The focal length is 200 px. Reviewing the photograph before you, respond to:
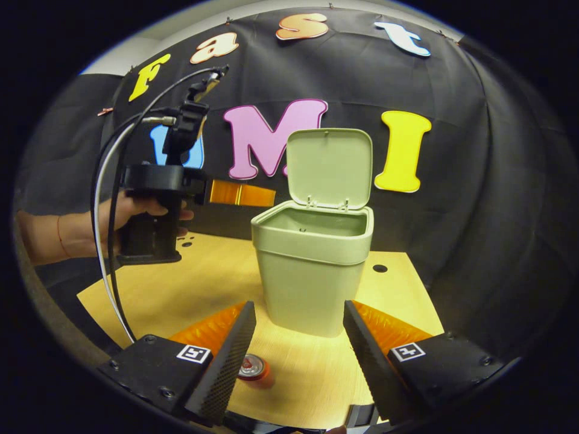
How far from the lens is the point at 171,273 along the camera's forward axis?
1.927 feet

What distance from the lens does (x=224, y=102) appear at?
0.548 meters

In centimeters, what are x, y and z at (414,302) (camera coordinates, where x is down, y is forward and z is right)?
(26.4, 39.7, 33.8)

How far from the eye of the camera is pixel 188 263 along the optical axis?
0.661 m

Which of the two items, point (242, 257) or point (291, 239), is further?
point (242, 257)

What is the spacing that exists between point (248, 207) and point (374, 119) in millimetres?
574

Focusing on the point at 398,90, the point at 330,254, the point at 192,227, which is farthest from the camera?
the point at 192,227

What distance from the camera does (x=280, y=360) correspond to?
0.932 ft

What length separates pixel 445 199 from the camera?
50.9 cm

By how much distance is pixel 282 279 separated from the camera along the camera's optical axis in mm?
320

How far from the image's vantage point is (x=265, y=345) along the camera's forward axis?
1.070 ft

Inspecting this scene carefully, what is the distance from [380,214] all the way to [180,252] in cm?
82.4

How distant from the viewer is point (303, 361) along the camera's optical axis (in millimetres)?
279

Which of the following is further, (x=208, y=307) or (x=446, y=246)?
(x=446, y=246)

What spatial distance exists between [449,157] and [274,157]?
0.595 metres

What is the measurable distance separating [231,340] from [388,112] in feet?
2.135

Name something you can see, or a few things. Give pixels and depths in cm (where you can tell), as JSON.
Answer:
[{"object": "wooden table", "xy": [182, 289], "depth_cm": 50.6}, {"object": "cable", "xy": [107, 241]}, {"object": "pop can", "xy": [254, 369]}, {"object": "pale green bin", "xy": [312, 271], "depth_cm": 28.4}]

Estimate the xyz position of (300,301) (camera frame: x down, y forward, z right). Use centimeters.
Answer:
(17.6, 32.4, 1.9)
